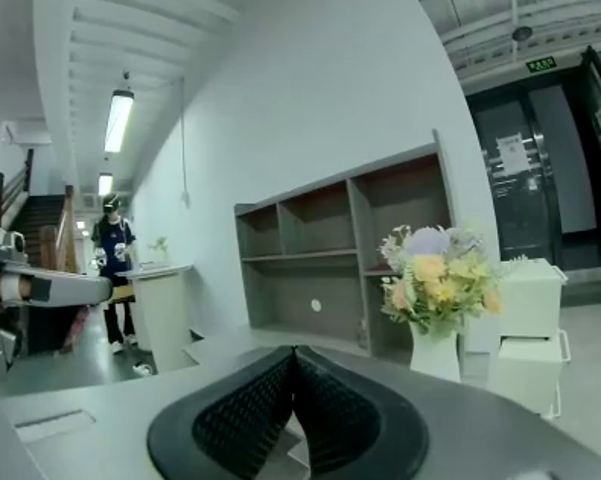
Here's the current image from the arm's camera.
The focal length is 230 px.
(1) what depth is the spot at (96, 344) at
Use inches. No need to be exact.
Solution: 73 inches
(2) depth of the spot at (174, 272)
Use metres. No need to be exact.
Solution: 1.35 metres
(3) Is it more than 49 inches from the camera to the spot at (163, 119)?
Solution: yep
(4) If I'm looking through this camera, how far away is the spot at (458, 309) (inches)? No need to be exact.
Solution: 11 inches
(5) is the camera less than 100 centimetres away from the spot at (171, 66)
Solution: nope
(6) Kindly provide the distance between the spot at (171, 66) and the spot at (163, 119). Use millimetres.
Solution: 735 millimetres
